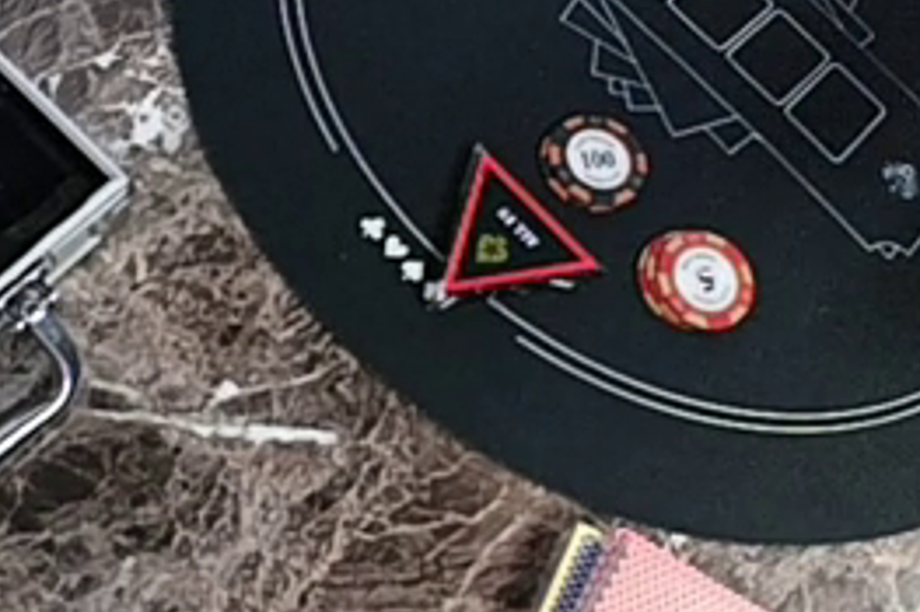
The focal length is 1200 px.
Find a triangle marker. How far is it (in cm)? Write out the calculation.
Pixel: (512, 243)
Endpoints: (460, 220), (589, 252)
Span in the image = √((589 − 460)² + (252 − 220)²) = 133 px
Real span ≈ 5.0 cm
Depth = focal length × real span / span in the image = 1200 × 5.0 / 133 = 45.1 cm
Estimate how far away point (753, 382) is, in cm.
43.2
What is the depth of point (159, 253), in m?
0.437
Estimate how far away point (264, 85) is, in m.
0.468
